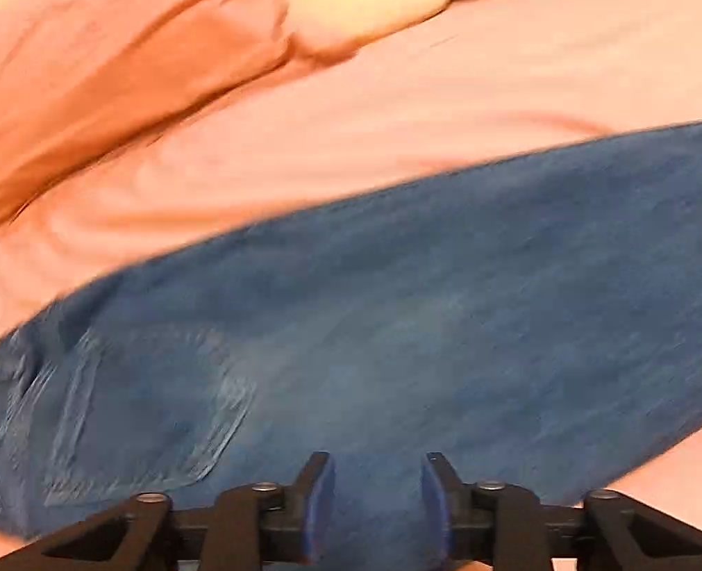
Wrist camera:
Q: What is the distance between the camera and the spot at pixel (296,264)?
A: Depth: 0.369 meters.
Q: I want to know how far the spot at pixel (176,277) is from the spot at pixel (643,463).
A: Somewhere around 0.343 meters.
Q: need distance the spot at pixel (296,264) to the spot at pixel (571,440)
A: Estimated: 0.224 meters.
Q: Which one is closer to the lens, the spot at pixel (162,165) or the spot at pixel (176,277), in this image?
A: The spot at pixel (176,277), it seems.
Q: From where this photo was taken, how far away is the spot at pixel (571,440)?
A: It's about 0.222 meters away.
